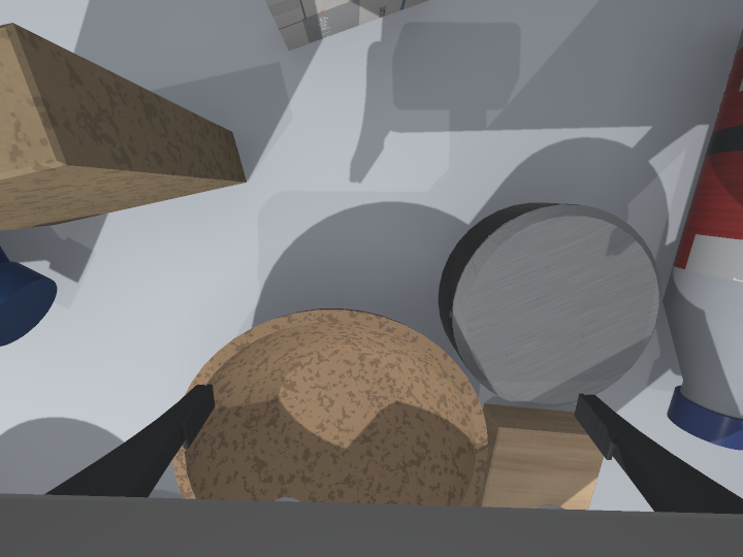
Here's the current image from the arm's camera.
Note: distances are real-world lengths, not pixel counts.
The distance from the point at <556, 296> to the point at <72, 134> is 15.1 centimeters.
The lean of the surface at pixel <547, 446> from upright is 90°.
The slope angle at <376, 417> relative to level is 0°.
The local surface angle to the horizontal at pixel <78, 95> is 90°.
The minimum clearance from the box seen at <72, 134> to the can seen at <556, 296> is 9.5 centimeters.
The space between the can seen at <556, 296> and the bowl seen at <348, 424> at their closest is 0.5 centimeters.
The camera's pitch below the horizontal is 77°.
